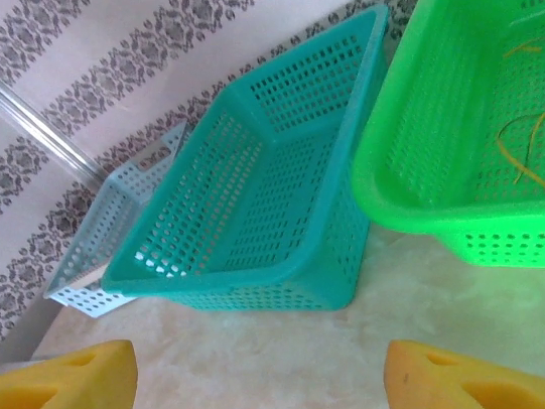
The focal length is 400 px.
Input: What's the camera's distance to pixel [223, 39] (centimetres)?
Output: 57.3
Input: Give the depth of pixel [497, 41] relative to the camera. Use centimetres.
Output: 41.5
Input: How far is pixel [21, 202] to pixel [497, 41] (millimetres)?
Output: 795
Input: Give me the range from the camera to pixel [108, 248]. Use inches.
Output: 25.8
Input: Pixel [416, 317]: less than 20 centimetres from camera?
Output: no
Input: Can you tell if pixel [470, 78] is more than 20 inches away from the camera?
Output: no
